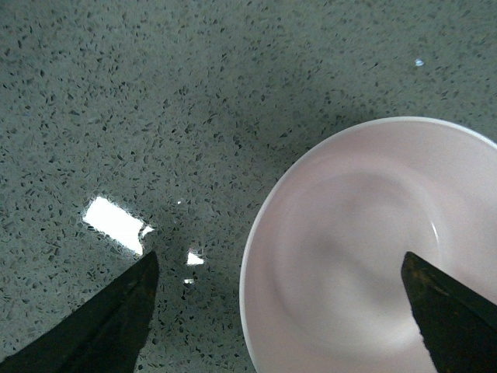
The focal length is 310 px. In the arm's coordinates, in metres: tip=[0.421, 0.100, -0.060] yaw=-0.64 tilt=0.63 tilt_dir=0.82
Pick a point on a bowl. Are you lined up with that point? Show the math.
Bowl: pixel (349, 249)
Spot straight below the gripper: (258, 249)
Offset right in the picture ≈ 0.043 m
Offset up in the picture ≈ 0.001 m
Picture right, in the arm's axes = (cos(yaw), sin(yaw)) = (cos(-0.64), sin(-0.64)) = (0.802, -0.597)
Picture up, in the arm's axes = (-sin(yaw), cos(yaw)) = (0.597, 0.802)
Move = offset right × picture right + offset up × picture up = 0.043 × (0.802, -0.597) + 0.001 × (0.597, 0.802) = (0.035, -0.025) m
Target = tip + move = (0.421, 0.100) + (0.035, -0.025) = (0.456, 0.075) m
Distance to move = √(0.035² + (-0.025)²) = 0.043 m
Lined up (within 0.02 m)? 0.043 ≥ 0.02, so no
